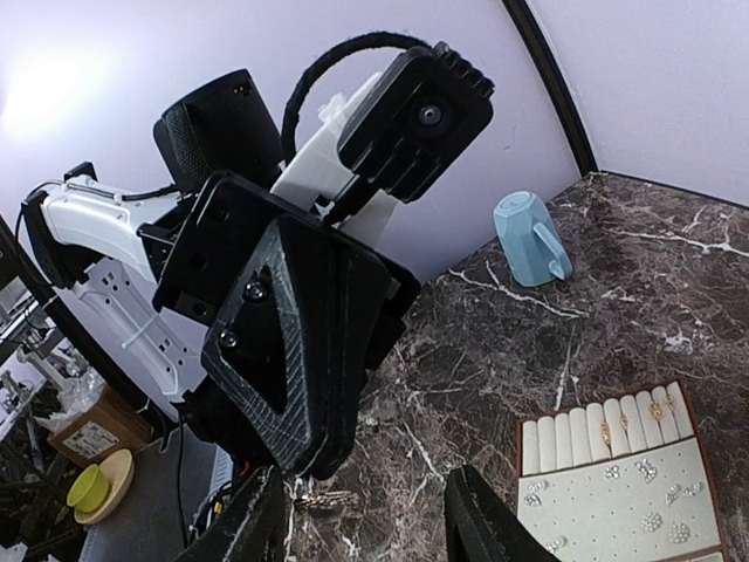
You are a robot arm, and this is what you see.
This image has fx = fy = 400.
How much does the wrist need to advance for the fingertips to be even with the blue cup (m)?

approximately 0.387 meters

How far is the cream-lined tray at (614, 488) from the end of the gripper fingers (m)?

approximately 0.246 meters

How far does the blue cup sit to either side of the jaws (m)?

right: 0.205 meters

